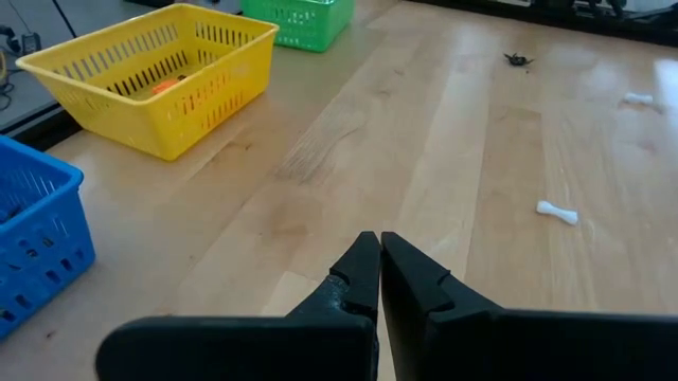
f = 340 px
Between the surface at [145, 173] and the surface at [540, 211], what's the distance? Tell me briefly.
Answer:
I'd say 10.6 inches.
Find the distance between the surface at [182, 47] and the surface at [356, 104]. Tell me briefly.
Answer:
The distance is about 6.9 inches.
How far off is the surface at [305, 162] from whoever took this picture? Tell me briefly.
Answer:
Depth: 10.0 inches.
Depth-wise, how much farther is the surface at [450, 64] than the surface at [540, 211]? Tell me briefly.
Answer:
6.3 inches farther.
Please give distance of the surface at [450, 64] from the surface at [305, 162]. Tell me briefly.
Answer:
Estimated: 9.4 inches.
